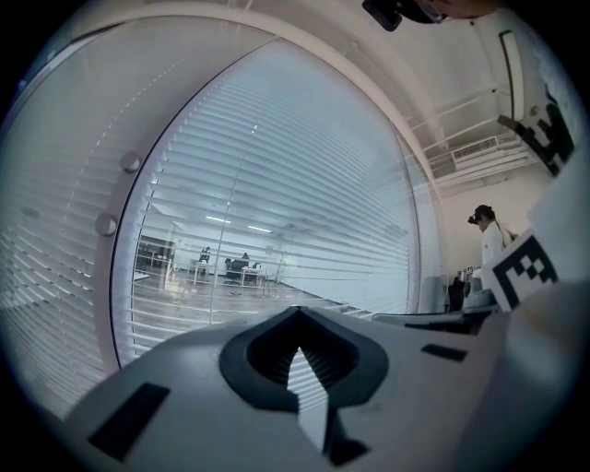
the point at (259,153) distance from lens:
27.6 cm
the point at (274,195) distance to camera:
28.0 cm
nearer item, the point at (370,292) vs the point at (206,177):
the point at (206,177)
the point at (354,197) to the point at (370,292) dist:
30.5 cm
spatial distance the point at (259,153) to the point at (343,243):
30.1 cm
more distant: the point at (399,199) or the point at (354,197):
the point at (399,199)
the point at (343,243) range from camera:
35.7 cm
